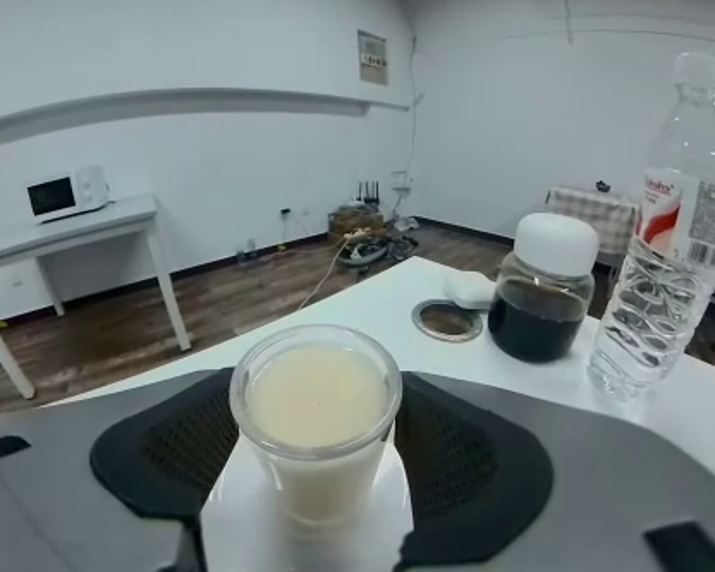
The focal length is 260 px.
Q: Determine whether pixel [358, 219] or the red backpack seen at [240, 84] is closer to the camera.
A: no red backpack visible
Q: How far does pixel [268, 59] sit from pixel [329, 203] in feet? Leave out the unit.
A: 4.8
